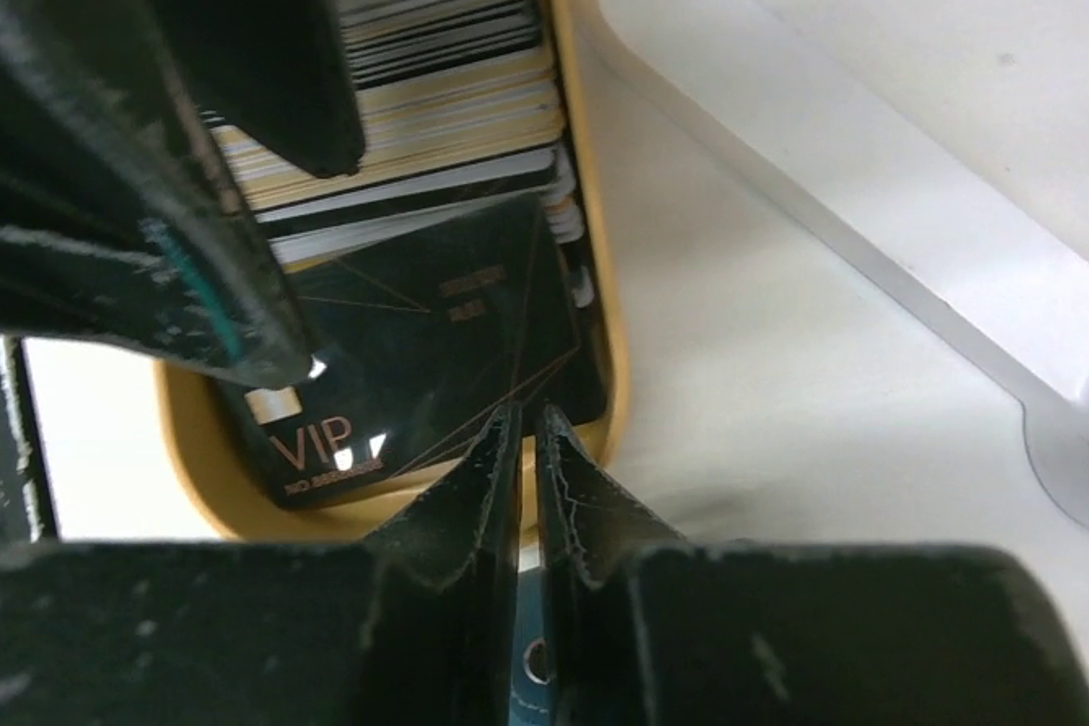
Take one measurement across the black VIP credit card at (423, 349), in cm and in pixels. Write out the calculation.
Physical size ≈ 8.3 cm
Opposite edges: (231, 408), (572, 304)
Size in the image = √((572 - 231)² + (408 - 304)²) = 357 px
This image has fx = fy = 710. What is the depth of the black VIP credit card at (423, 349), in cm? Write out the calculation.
Distance from the camera = focal length × physical size / size in the image = 710 × 8.3 / 357 = 16.5 cm
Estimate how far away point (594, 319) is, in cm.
16.3
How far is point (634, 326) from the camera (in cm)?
18.8
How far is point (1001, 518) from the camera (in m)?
0.181
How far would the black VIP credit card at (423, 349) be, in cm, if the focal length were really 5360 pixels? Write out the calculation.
Distance from the camera = focal length × physical size / size in the image = 5360 × 8.3 / 357 = 124.6 cm
